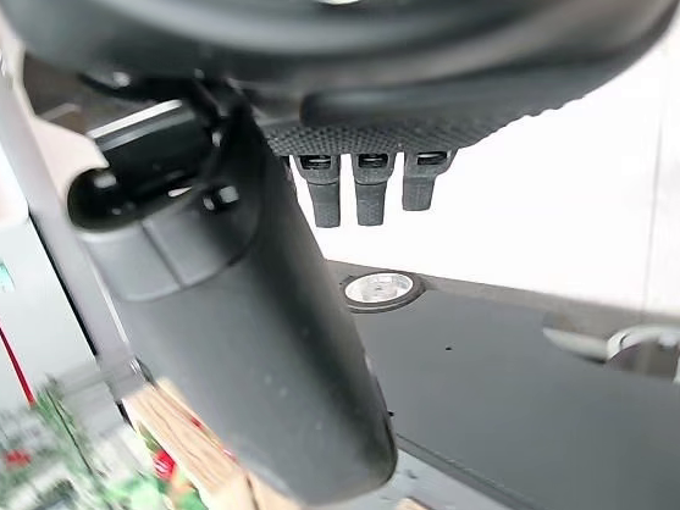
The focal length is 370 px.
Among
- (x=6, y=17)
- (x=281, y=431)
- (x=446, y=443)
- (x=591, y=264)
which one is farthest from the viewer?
(x=591, y=264)

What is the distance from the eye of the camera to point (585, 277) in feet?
1.925

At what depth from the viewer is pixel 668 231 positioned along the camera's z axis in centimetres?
50.2

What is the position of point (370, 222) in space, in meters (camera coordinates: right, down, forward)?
(0.017, -0.018, 0.208)

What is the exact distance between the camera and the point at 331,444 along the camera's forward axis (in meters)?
0.071

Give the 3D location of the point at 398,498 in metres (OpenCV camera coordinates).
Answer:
(0.070, 0.293, 0.435)

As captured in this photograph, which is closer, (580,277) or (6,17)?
(6,17)

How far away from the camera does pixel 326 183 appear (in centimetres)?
13.6

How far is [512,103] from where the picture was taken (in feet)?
0.194

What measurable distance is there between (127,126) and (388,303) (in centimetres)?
68.7

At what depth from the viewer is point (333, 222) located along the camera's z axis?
7.11 inches

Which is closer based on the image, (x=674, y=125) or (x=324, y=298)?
(x=324, y=298)

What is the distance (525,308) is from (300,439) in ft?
2.082

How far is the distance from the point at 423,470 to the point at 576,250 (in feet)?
1.346

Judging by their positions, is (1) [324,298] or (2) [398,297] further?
(2) [398,297]

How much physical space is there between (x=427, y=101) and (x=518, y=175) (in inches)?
24.08

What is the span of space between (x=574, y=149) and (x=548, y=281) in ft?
0.697

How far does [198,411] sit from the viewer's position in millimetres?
66

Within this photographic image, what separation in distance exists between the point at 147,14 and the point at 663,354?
62.9 cm

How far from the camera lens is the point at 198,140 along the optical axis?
4.9cm

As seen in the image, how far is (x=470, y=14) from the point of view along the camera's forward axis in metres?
0.042

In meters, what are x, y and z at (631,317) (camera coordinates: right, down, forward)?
(0.431, 0.094, 0.557)

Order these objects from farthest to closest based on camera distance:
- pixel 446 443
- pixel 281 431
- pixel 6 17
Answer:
pixel 446 443 → pixel 281 431 → pixel 6 17
